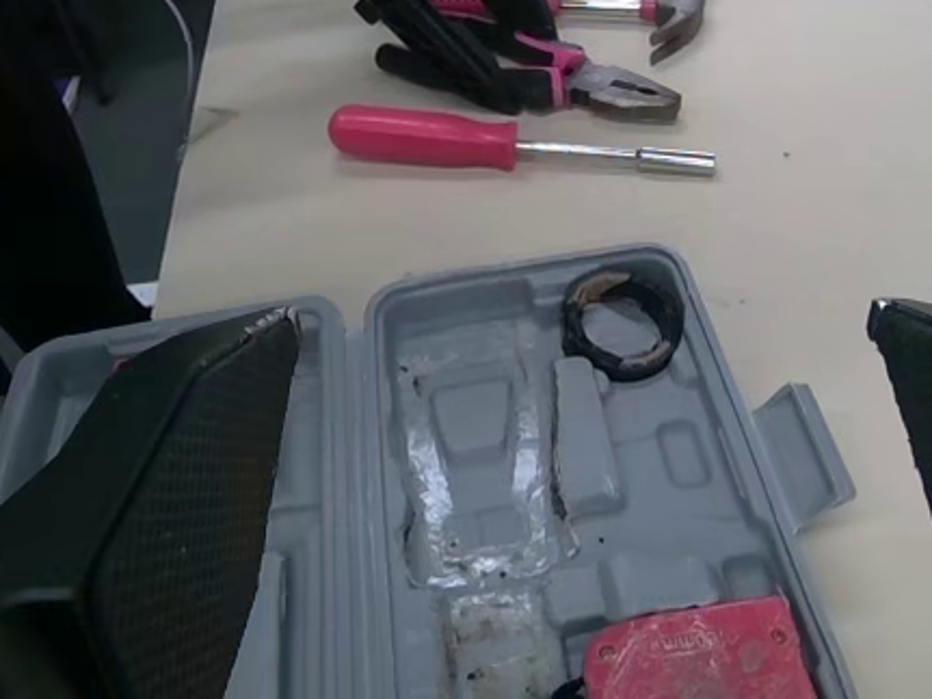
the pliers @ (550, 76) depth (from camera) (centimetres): 41
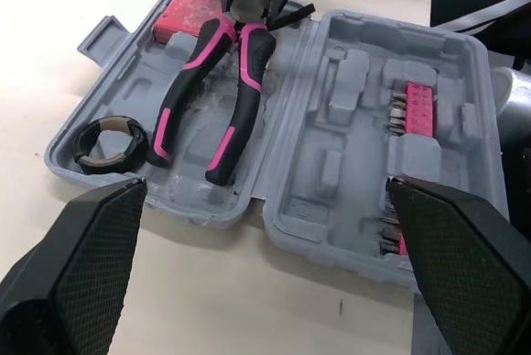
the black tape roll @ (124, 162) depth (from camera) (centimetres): 20
